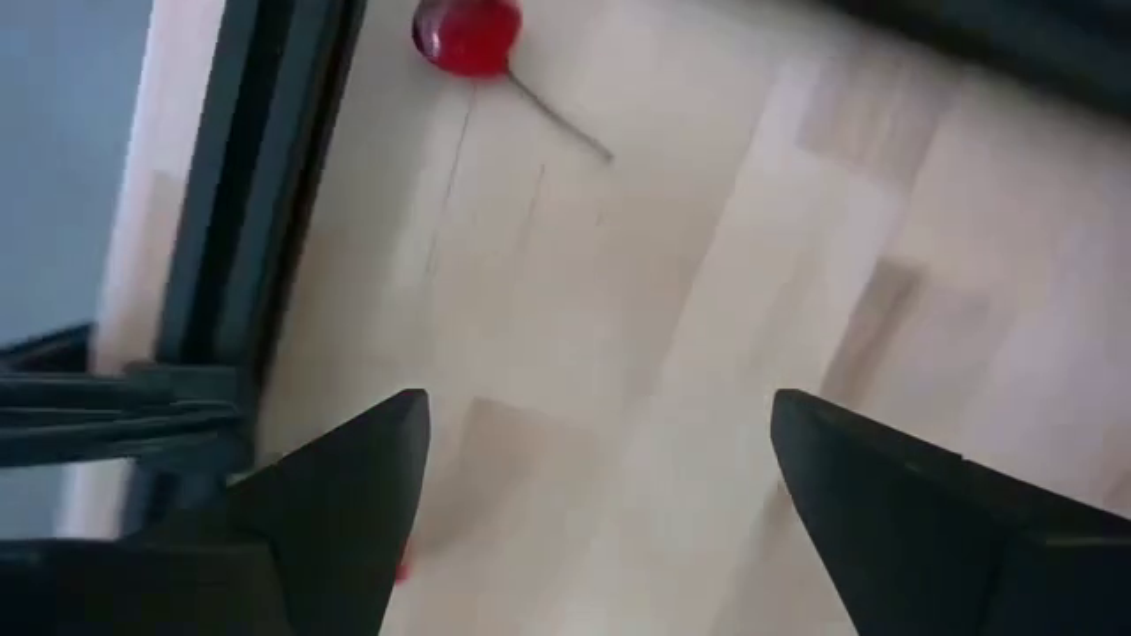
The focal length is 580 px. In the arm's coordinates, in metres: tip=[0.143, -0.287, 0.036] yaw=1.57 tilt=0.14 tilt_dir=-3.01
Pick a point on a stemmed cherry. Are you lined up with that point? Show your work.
Stemmed cherry: at (469, 32)
Spot straight below the gripper: (606, 351)
Offset right in the image ≈ -0.032 m
Offset up in the image ≈ 0.074 m
Image right, in the arm's axes = (cos(yaw), sin(yaw)) = (cos(1.57), sin(1.57)) = (0.001, 1.000)
Image up, in the arm's axes = (-sin(yaw), cos(yaw)) = (-1.000, 0.001)
Move = offset right × image right + offset up × image up = -0.032 × (0.001, 1.000) + 0.074 × (-1.000, 0.001) = (-0.074, -0.032) m
Target = tip + move = (0.143, -0.287) + (-0.074, -0.032) = (0.069, -0.319) m
Distance to move = √((-0.074)² + (-0.032)²) = 0.081 m
Lined up (within 0.02 m)? 0.081 ≥ 0.02, so no
